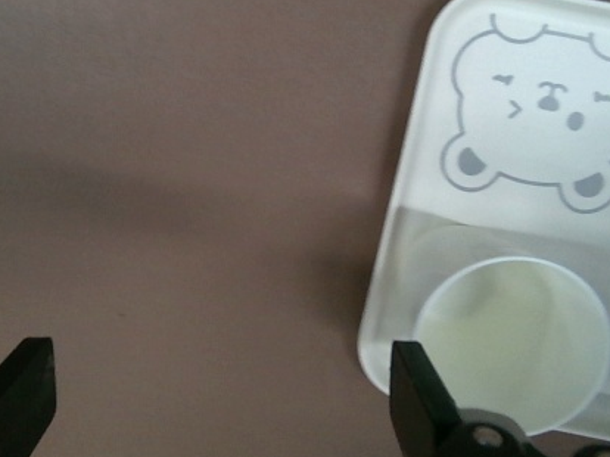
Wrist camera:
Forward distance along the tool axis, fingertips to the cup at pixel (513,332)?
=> 0.134 metres.
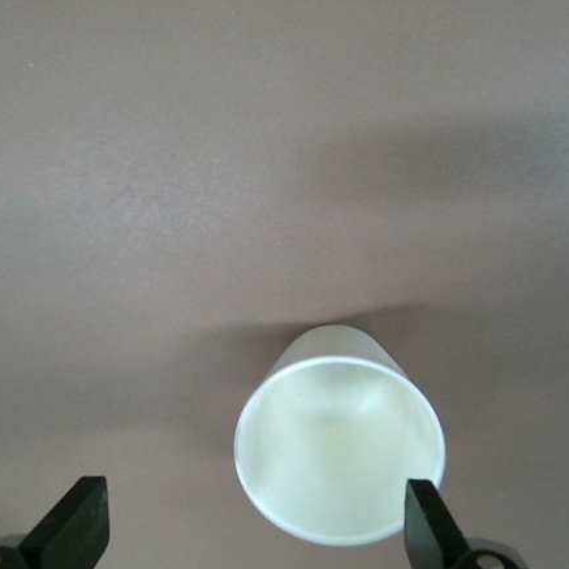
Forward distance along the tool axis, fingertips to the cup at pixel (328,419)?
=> 0.103 metres.
